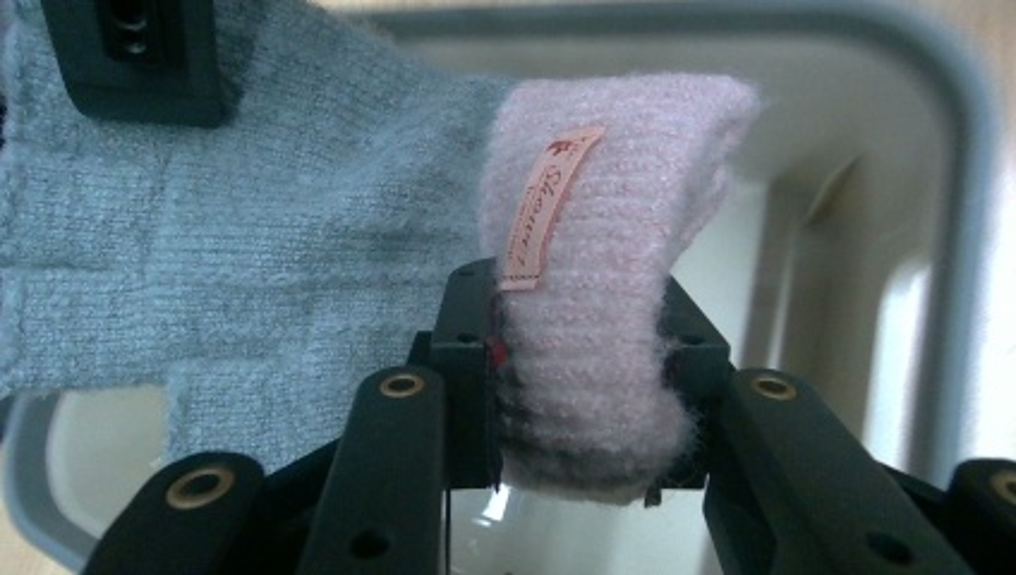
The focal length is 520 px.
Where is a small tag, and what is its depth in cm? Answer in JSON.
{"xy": [547, 185], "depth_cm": 8.9}
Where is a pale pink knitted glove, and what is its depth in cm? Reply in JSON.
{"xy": [597, 432], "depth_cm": 7.9}
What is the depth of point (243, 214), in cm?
10.3
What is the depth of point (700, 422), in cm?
7.8
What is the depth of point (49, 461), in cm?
18.7
